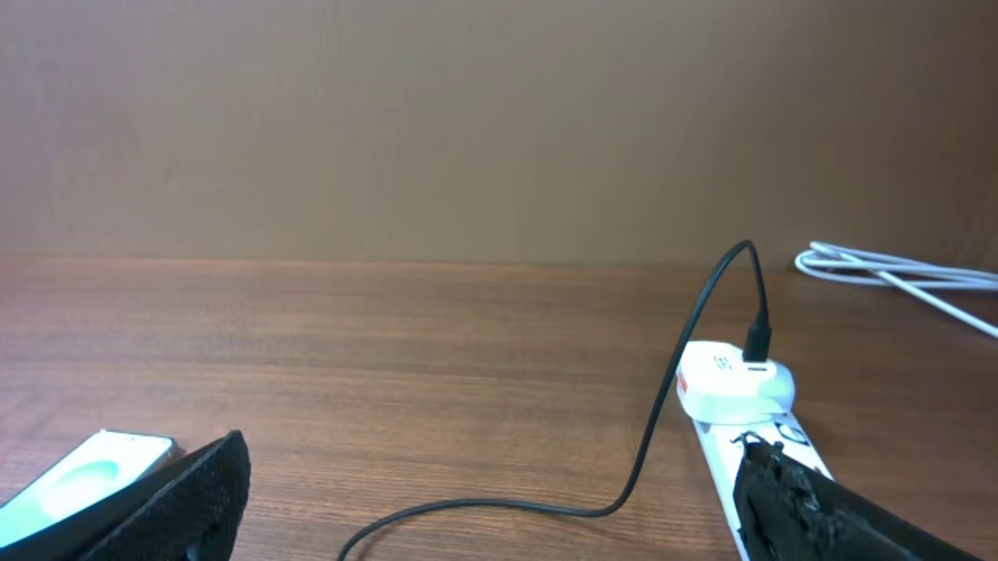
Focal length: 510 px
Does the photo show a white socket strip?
Yes
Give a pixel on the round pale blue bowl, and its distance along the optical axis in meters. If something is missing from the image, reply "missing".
missing
